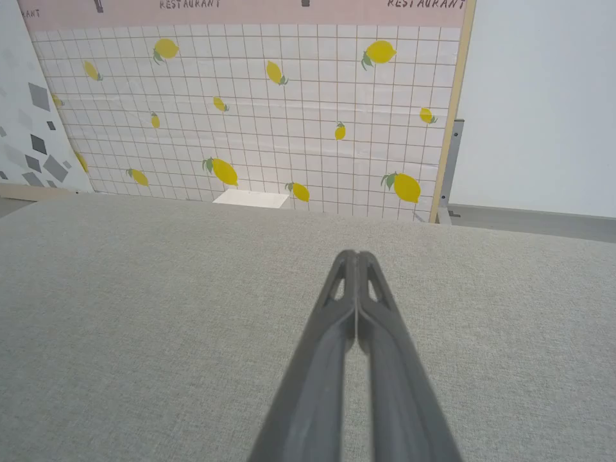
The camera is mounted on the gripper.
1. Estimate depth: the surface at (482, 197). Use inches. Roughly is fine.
39
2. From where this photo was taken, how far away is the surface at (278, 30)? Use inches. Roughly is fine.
30
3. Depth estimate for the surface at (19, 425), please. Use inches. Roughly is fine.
9
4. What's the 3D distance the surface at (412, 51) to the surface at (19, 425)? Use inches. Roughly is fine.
33
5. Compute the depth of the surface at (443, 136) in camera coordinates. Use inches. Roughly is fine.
30
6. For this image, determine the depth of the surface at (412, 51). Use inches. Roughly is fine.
27
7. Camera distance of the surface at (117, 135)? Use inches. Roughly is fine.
42
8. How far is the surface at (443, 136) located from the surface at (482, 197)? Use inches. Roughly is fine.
14
